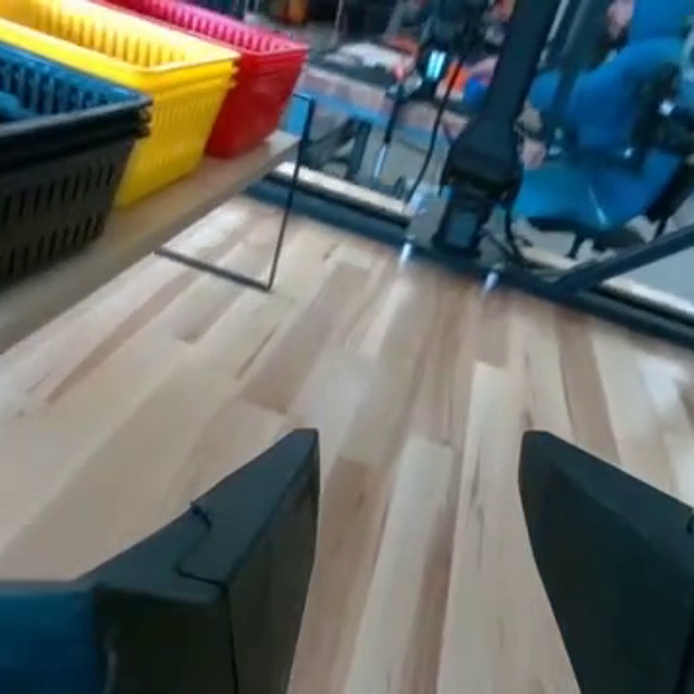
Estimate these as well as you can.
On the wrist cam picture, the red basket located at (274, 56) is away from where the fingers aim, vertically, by 3.9 inches up.
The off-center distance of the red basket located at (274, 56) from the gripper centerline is 3.0 inches left.
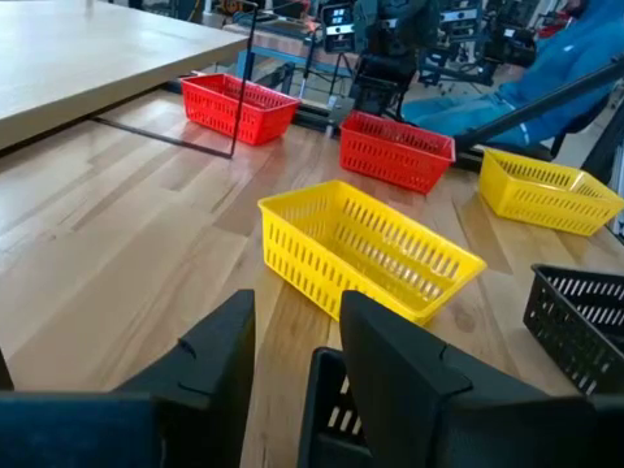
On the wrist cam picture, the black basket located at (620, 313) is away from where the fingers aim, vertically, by 5.3 inches down.
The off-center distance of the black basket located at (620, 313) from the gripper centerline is 12.0 inches right.
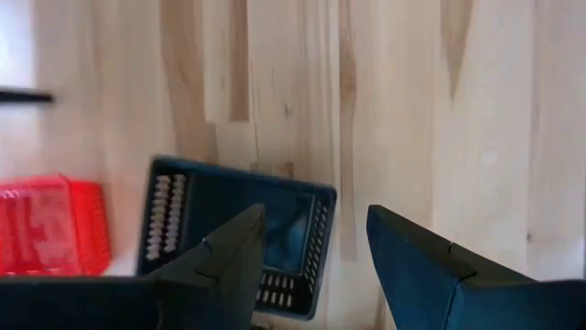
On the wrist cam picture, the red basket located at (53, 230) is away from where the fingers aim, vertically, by 4.3 inches down.
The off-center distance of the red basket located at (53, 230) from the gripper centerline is 10.3 inches left.
